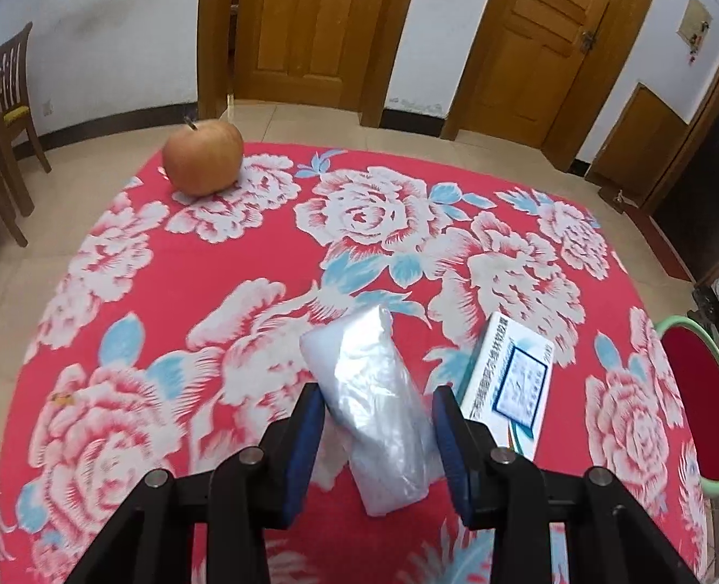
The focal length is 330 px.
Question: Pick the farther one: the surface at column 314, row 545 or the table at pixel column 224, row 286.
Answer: The table at pixel column 224, row 286 is the farther one.

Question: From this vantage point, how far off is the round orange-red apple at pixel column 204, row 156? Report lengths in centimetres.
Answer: It's 21.9 cm away.

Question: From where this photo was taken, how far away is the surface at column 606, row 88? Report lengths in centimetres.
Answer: It's about 131.0 cm away.

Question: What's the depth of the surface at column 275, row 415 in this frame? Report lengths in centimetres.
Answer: It's roughly 15.7 cm from the lens.

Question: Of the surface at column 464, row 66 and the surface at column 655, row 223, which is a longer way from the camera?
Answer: The farther one is the surface at column 655, row 223.

